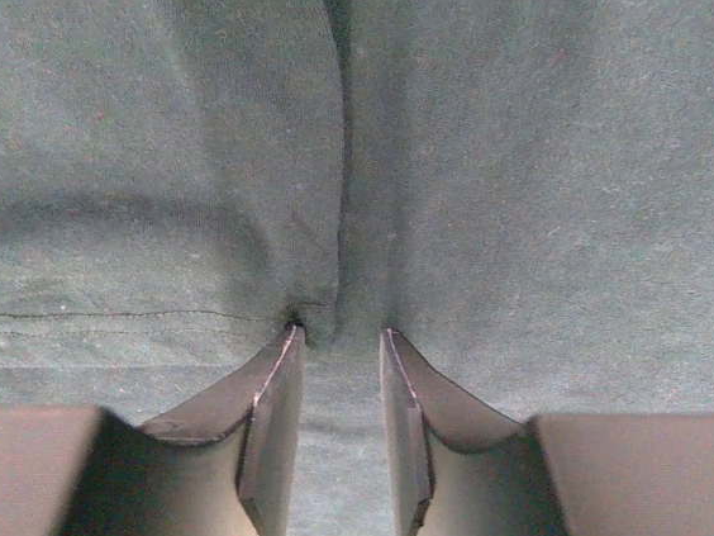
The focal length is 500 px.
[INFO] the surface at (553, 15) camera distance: 10.0 centimeters.
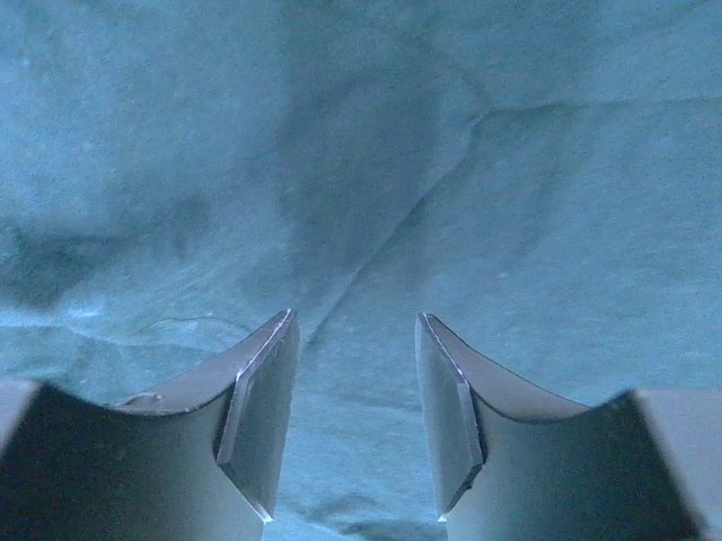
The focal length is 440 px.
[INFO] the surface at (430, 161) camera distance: 16.0 centimeters.
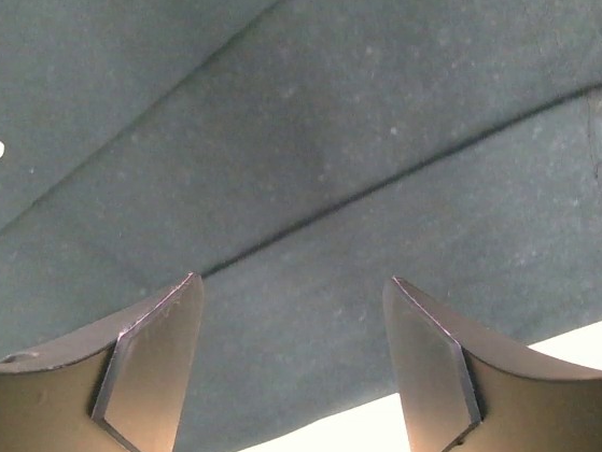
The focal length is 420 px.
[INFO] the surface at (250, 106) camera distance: 18.5 centimeters.
